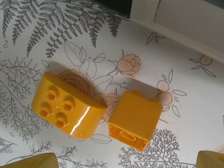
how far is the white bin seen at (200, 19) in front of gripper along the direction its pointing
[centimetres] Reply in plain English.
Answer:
Along where the gripper points, the separation between its tips and the white bin seen at (200, 19) is 3.4 centimetres.
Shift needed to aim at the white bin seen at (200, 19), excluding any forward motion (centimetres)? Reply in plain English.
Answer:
You point straight at the white bin seen at (200, 19) after moving 3.9 centimetres to the right and 6.3 centimetres up.
